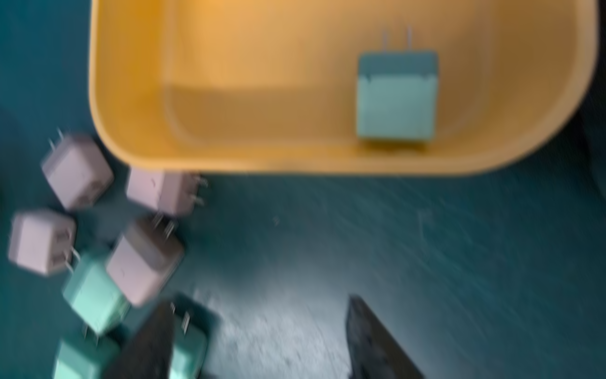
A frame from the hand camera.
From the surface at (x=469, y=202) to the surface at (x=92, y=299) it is 0.264 meters.
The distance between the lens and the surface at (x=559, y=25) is 0.139 meters.
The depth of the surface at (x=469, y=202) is 0.198 meters.
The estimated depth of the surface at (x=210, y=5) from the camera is 0.215 meters.
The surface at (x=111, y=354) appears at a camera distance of 0.237 meters.
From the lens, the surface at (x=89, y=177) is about 0.222 meters away.
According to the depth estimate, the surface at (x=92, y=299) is 0.223 meters from the camera.
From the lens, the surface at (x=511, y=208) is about 0.195 meters away.
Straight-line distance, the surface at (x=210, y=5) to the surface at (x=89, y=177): 0.158 meters.
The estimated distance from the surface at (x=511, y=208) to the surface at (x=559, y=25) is 0.091 meters.
